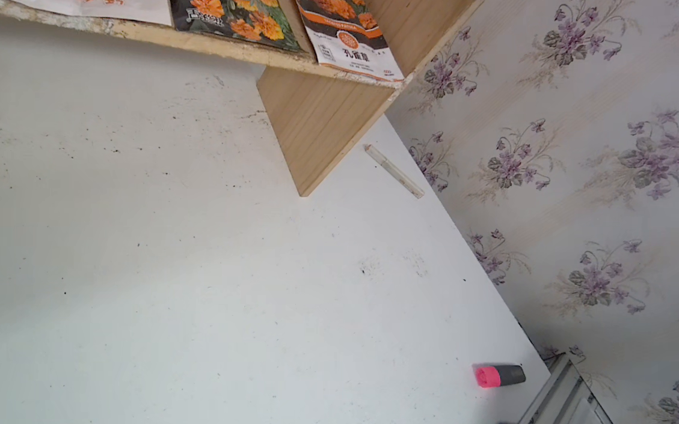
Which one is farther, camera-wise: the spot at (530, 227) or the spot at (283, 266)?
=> the spot at (530, 227)
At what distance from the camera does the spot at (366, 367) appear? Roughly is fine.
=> 494 mm
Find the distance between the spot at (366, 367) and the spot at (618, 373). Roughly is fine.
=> 517 mm
